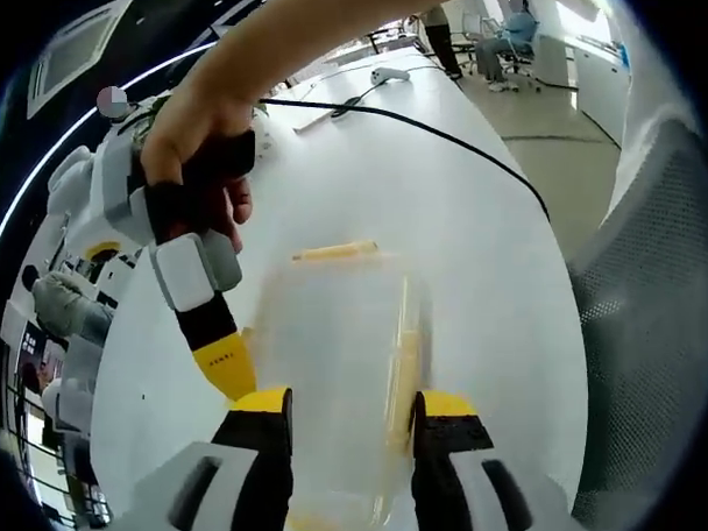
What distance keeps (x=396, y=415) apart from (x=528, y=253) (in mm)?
175

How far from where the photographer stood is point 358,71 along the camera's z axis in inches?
35.30

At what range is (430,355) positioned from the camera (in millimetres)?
170

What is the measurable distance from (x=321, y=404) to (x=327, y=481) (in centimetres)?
6.9

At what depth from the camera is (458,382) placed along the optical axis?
15.0 cm

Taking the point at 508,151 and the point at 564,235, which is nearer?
the point at 508,151

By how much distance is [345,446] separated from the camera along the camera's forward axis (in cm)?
15.1

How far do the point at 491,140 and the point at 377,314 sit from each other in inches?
11.51

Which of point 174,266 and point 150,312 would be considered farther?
point 150,312

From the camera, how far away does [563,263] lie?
0.159 m

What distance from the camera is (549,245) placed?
17.3cm

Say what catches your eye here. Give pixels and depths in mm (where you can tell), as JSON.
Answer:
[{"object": "dark mesh chair", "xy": [657, 292]}, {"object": "black cable", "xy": [476, 147]}, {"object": "white table", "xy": [453, 211], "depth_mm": 236}, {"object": "seated person", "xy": [505, 36]}]

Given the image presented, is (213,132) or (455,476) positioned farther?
(213,132)

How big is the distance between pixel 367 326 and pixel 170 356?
33.6cm

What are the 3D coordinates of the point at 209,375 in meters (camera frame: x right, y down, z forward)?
(-0.073, 0.054, 0.099)

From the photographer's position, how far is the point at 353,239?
0.882 ft

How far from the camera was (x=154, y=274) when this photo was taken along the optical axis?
20.54 inches

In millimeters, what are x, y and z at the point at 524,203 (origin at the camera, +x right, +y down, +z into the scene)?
(177, -67, 206)
